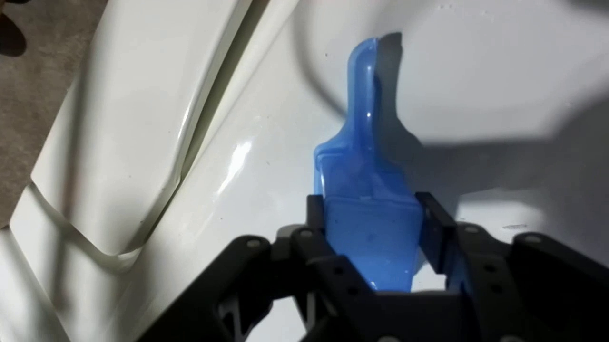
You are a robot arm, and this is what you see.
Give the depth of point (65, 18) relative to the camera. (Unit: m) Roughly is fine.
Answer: About 1.05 m
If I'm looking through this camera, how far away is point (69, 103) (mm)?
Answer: About 267 mm
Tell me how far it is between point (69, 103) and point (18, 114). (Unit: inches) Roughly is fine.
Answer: About 47 in
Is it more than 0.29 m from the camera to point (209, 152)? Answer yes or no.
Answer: No
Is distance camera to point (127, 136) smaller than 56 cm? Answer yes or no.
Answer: Yes
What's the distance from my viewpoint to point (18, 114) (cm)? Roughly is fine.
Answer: About 116 cm
